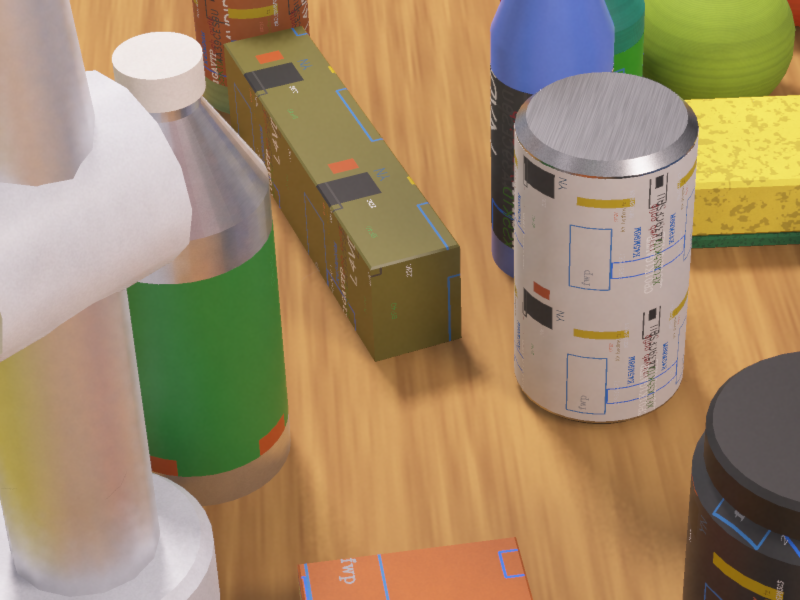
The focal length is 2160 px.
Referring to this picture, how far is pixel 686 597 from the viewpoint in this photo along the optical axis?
0.68m

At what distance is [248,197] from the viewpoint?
73.4 centimetres

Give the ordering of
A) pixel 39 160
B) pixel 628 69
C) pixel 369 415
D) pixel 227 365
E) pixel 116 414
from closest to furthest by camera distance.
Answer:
pixel 39 160, pixel 116 414, pixel 227 365, pixel 369 415, pixel 628 69

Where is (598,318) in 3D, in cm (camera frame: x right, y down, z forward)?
(7.3, 0.7, 78.9)

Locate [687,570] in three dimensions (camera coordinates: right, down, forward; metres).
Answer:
(0.090, 0.085, 0.679)

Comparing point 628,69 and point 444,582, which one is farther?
point 628,69

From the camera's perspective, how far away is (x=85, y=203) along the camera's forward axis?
0.62m

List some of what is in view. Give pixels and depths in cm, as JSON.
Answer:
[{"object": "box", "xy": [346, 195], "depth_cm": 86.9}]

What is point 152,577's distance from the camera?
0.72 meters

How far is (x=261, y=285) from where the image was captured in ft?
2.48

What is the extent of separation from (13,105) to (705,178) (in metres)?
0.38

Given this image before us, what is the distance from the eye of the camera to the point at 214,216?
725 millimetres

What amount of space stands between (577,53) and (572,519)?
0.590ft

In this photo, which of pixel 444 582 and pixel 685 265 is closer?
pixel 444 582

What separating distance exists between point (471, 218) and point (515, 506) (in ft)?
0.59

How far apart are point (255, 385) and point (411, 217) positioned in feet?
0.38

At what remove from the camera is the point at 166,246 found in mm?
653

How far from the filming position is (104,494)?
0.69 m
